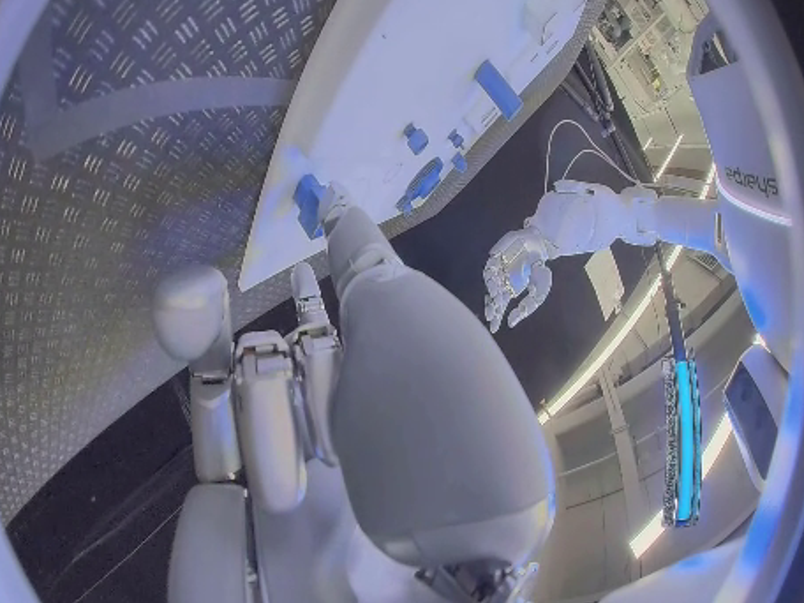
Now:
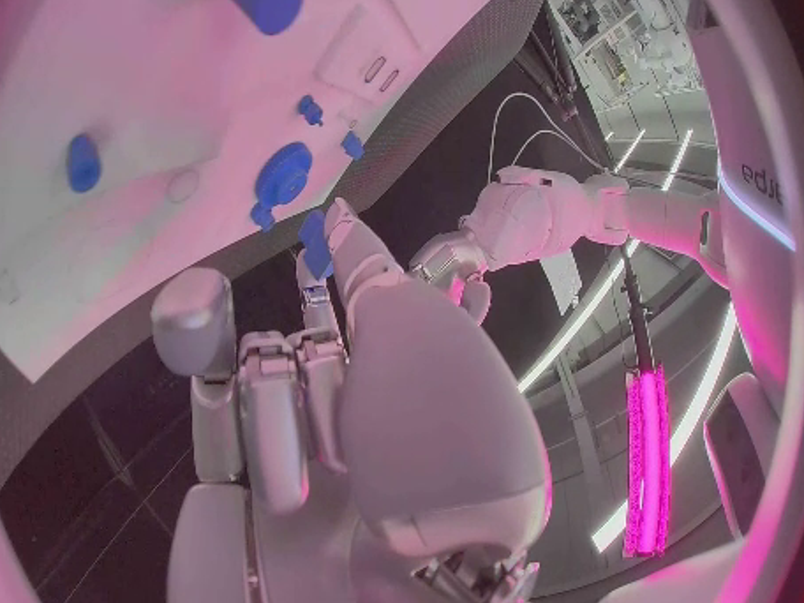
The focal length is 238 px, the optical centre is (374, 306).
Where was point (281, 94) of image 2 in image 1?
[448, 127]
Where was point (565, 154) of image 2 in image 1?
[604, 170]
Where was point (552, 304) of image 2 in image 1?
[596, 309]
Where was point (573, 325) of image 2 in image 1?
[616, 336]
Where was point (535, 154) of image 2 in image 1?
[580, 170]
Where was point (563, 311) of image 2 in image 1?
[607, 316]
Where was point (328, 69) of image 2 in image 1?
[472, 115]
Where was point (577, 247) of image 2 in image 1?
[619, 255]
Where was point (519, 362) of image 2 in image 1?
[565, 365]
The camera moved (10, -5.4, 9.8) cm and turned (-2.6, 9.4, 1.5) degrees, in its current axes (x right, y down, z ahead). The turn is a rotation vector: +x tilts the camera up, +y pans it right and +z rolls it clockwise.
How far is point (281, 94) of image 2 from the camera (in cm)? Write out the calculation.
Same point in image 1: (448, 127)
Lens distortion: too large to triangulate
Depth by eye ≈ 12.7 cm
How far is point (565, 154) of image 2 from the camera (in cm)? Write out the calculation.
Same point in image 1: (604, 170)
Lens distortion: too large to triangulate
Depth by eye ≈ 59.2 cm
